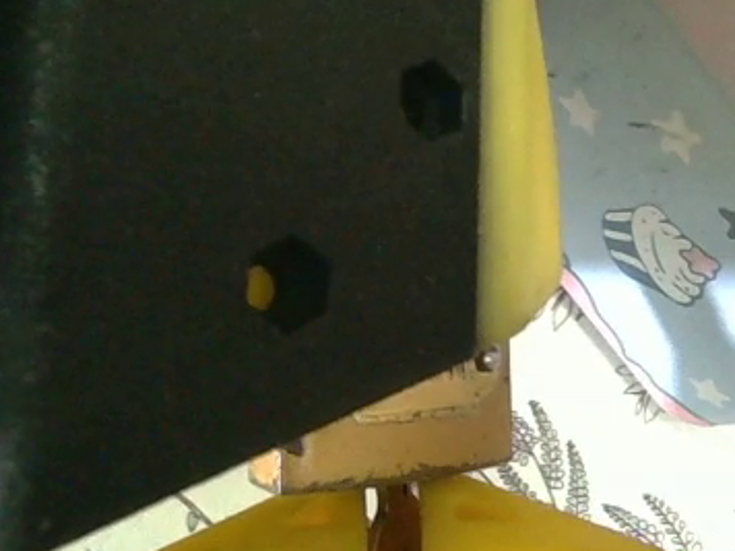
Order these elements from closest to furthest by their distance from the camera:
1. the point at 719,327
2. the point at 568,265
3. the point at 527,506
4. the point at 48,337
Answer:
the point at 48,337 < the point at 527,506 < the point at 719,327 < the point at 568,265

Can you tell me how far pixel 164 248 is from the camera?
4.5cm

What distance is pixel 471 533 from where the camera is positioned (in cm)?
7.7

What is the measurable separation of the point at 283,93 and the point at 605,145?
71mm

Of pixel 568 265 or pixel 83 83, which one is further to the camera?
pixel 568 265

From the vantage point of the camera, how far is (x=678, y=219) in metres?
0.107

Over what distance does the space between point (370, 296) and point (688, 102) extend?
2.31 inches

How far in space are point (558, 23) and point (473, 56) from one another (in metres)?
0.047

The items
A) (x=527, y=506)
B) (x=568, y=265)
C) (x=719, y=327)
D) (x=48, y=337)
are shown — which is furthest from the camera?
(x=568, y=265)

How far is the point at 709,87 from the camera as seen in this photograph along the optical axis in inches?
3.48

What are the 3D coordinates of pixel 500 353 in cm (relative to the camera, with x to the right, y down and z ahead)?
(1.5, 0.8, 8.9)

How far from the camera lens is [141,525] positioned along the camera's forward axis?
0.409 ft

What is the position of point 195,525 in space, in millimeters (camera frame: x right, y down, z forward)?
(-26, 38, 127)

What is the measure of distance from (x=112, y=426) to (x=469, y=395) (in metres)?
0.050

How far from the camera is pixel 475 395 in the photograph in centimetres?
8.7

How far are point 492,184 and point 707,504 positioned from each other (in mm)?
109

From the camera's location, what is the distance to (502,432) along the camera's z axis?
0.293 ft

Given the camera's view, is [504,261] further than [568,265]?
No

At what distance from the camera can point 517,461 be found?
5.44 inches

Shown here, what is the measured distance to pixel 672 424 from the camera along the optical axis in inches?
5.71

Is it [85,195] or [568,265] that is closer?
[85,195]

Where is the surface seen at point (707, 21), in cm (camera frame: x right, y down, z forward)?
(3.6, -2.7, 8.2)
